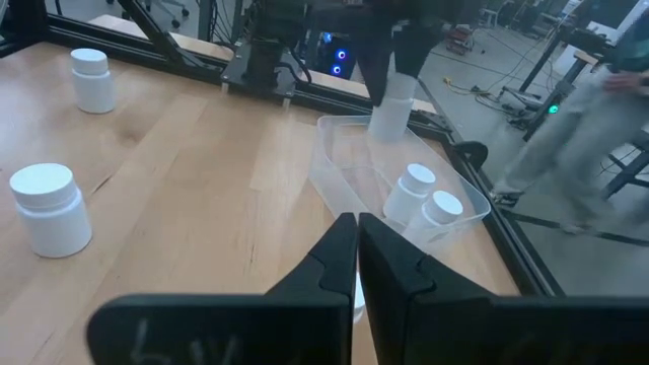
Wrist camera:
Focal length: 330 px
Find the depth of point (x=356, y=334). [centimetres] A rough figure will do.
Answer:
29 cm
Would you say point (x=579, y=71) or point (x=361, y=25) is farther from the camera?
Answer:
point (x=579, y=71)
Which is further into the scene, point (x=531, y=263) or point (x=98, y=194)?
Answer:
point (x=531, y=263)
